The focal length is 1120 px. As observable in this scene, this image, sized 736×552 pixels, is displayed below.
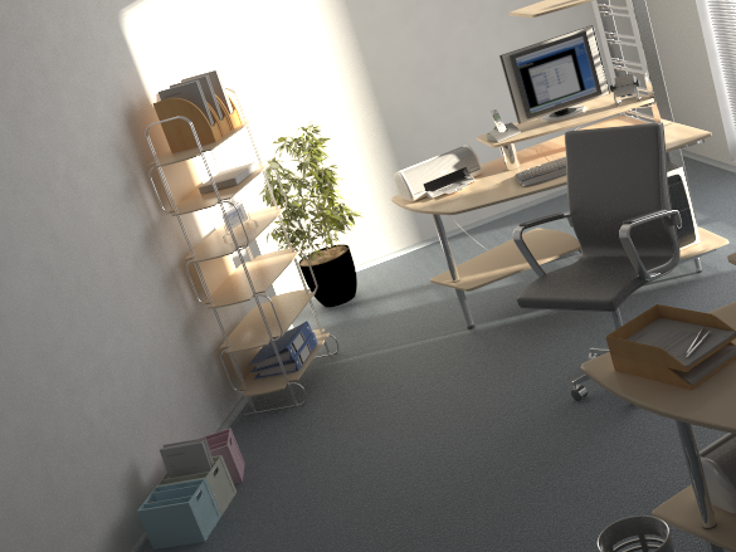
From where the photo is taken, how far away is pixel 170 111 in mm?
5470

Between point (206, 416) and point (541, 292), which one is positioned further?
point (206, 416)

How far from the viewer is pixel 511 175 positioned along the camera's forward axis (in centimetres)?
572

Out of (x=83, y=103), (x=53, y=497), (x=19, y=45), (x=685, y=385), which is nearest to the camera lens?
(x=685, y=385)

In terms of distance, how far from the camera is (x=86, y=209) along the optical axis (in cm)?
501

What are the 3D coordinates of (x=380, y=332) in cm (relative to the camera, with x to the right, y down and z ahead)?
(7, 32, 632)

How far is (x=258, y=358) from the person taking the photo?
588 centimetres

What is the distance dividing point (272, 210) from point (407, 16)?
1.94 m

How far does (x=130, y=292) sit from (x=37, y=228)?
26.0 inches

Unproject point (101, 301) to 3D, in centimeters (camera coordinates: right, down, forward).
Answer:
(-116, 11, 498)

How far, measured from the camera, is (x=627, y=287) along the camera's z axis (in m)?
4.38

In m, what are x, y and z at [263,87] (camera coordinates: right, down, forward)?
(-0.66, -1.20, 7.12)

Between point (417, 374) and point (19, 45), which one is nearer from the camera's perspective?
point (19, 45)

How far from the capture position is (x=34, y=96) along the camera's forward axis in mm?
4828

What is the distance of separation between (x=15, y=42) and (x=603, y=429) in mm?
2927

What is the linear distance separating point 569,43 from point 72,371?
2.96 m

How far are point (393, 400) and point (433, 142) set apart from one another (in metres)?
2.52

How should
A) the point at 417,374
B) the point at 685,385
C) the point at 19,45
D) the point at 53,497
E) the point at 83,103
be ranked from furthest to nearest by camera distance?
1. the point at 417,374
2. the point at 83,103
3. the point at 19,45
4. the point at 53,497
5. the point at 685,385

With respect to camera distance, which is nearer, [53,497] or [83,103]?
[53,497]

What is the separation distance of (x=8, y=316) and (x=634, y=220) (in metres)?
2.45

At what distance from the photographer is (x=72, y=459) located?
4584mm

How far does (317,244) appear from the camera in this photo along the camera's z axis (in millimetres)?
6768

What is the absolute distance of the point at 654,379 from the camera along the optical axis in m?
3.16
